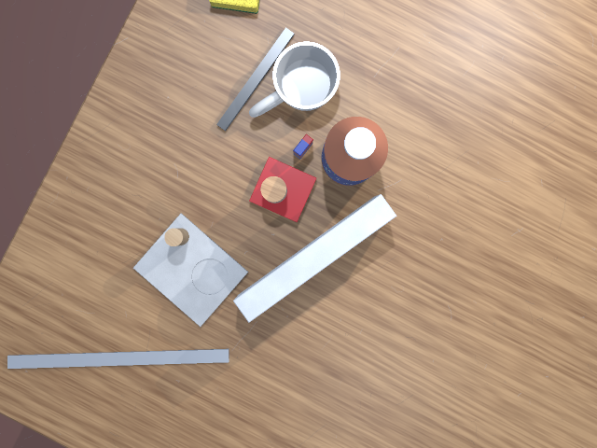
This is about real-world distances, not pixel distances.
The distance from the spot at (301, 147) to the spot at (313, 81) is 9.8 centimeters.
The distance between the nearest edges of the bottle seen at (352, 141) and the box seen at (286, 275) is 2.1 centimeters.
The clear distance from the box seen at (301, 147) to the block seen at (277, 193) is 1.2 centimeters.
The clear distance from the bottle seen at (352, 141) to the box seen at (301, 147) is 1.3 centimeters.
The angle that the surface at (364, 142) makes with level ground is 0 deg.
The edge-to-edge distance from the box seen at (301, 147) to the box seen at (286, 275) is 8.5 centimeters.
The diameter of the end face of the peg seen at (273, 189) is 2.8 centimeters.
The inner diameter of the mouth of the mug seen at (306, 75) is 6.6 centimeters.
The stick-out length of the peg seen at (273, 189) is 5.9 centimeters.
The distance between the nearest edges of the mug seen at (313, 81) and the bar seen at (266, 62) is 1.2 centimeters.
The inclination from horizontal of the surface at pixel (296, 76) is 0 deg.
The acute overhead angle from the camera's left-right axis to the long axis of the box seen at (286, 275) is 36 deg.
